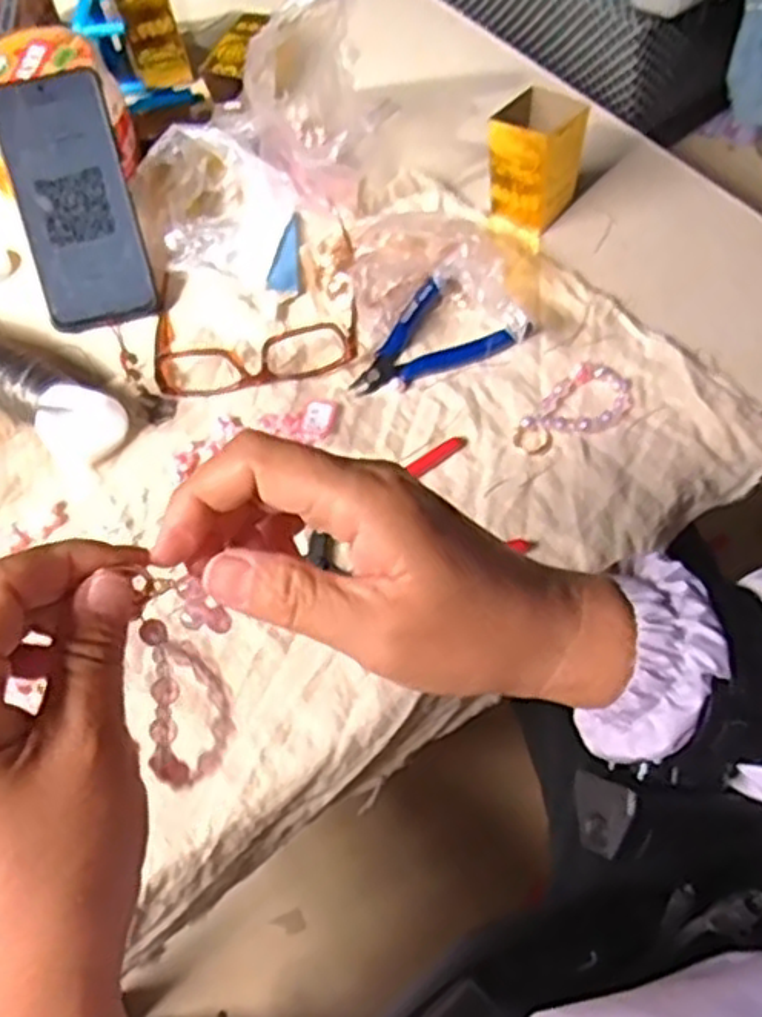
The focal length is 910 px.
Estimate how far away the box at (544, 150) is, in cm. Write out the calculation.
Opposite edges: (538, 86), (538, 233)
Real size ≈ 10.2 cm
Apparent size = 233 - 86 = 147 px
Distance from the camera = focal length × real size / apparent size = 910 × 10.2 / 147 = 63.1 cm
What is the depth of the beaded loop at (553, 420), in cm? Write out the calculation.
Opposite edges: (527, 454), (620, 375)
Real size ≈ 7.5 cm
Apparent size = √((620 - 527)² + (454 - 375)²) = 122 px
Distance from the camera = focal length × real size / apparent size = 910 × 7.5 / 122 = 55.9 cm
